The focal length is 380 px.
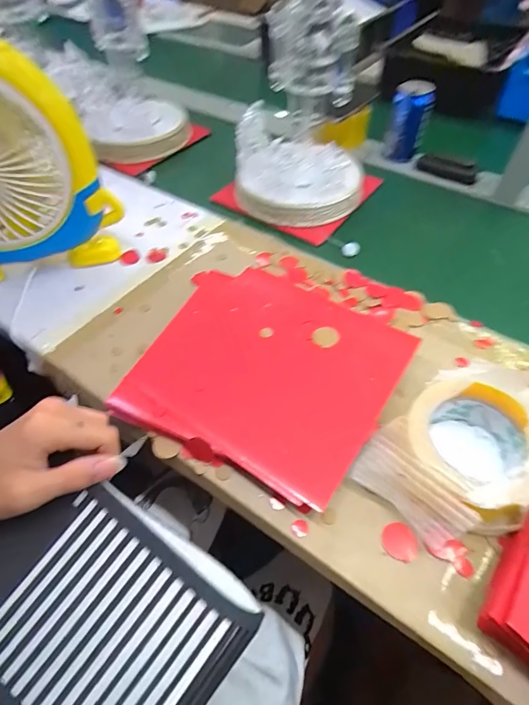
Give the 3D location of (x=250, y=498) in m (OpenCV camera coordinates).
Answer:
(-0.013, 0.133, 0.346)

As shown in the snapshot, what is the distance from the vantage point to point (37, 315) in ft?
1.631

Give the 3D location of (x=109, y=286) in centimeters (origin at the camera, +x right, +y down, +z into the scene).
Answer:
(-21.9, -9.3, 53.8)

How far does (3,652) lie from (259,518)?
19.3cm

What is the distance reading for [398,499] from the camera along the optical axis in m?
0.316

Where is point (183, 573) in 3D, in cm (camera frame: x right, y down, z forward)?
(-5.1, 14.0, 24.2)

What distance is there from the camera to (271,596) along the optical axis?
1.679 feet

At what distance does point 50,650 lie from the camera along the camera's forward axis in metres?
0.235

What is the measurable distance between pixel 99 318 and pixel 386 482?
38.7cm

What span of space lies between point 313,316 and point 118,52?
2.466 feet

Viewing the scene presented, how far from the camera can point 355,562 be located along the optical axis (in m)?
0.315

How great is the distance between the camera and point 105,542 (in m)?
0.250

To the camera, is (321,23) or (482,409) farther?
(321,23)

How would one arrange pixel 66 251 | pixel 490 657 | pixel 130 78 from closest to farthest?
pixel 490 657 → pixel 66 251 → pixel 130 78

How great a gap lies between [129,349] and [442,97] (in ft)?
2.798

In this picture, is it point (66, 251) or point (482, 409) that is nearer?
point (482, 409)

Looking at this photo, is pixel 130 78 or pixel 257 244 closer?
pixel 257 244

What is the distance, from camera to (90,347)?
0.455 m

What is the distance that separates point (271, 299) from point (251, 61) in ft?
3.941

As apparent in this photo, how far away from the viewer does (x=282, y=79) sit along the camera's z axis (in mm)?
563

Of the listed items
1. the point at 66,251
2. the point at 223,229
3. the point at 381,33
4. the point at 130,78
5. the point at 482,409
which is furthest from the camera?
the point at 381,33

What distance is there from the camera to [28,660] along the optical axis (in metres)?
0.233

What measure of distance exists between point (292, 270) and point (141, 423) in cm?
29.1
